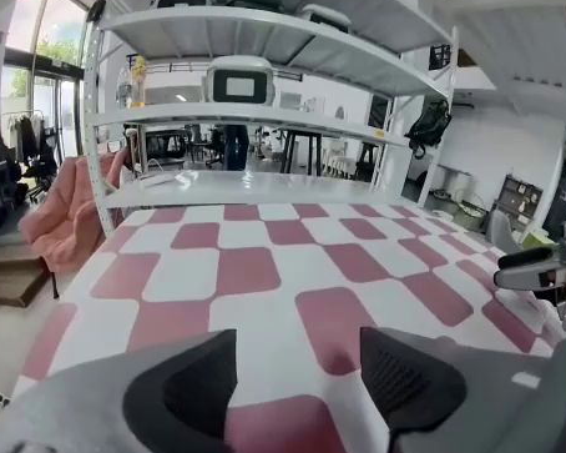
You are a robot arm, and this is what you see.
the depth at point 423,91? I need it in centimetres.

Approx. 98.3 centimetres.

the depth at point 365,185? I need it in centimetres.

Approx. 157.8 centimetres.

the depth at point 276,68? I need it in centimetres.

Approx. 116.1 centimetres.

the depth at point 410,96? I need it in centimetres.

Approx. 119.8 centimetres.

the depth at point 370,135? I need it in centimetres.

Approx. 90.3 centimetres.

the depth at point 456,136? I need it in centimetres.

Approx. 337.5 centimetres.

